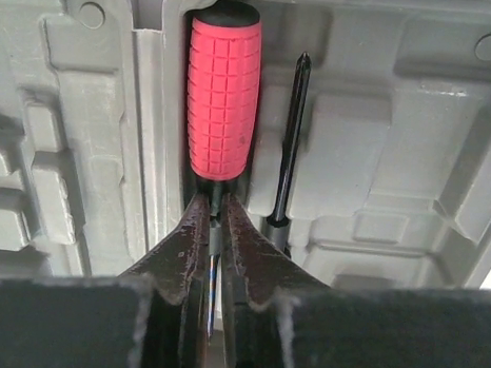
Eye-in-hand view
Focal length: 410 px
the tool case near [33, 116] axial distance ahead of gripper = 2cm.
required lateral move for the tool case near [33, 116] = Left.
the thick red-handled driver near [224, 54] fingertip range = 5cm.
